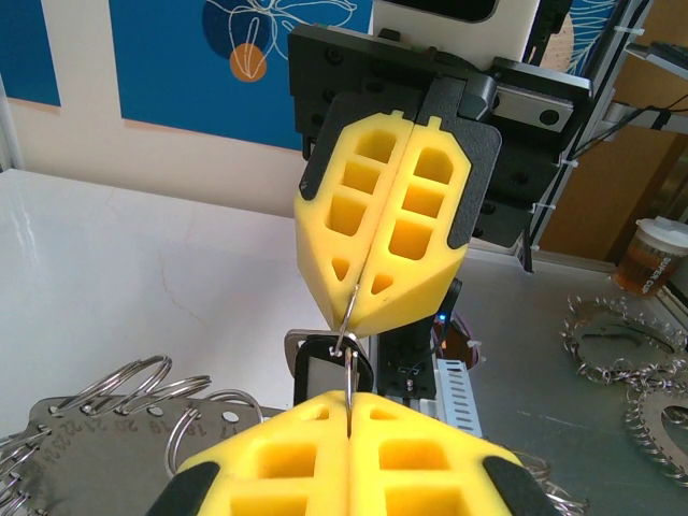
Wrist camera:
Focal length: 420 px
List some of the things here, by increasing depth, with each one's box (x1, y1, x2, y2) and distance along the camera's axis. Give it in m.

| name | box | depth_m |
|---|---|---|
| gray metal plate | [639, 391, 688, 474] | 0.518 |
| blue poster | [568, 0, 617, 75] | 0.625 |
| blue poster | [110, 0, 372, 149] | 0.708 |
| plastic drink cup | [613, 217, 688, 297] | 0.716 |
| blue poster | [0, 0, 60, 106] | 0.733 |

